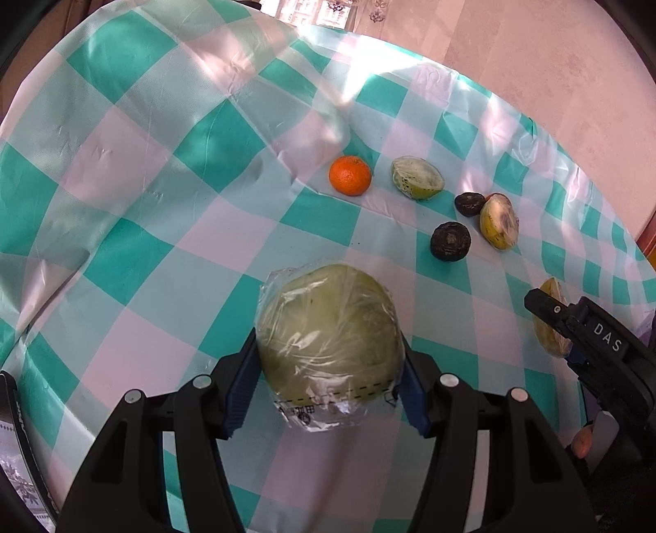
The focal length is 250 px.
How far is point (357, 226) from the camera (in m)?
0.21
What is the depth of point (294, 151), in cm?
19.9
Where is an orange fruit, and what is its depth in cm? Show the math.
Position in the image: (349, 174)
Endpoints: (334, 160), (365, 190)
Apparent size = sqrt((365 - 334)^2 + (190 - 160)^2) = 43 px
Real size ≈ 4.0 cm
Distance = focal length * real size / apparent size = 250 * 4.0 / 43 = 23.3 cm
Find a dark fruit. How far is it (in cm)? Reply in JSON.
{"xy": [452, 239], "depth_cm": 19.8}
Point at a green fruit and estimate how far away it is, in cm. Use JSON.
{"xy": [415, 176], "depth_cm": 24.4}
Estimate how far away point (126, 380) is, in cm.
9.0
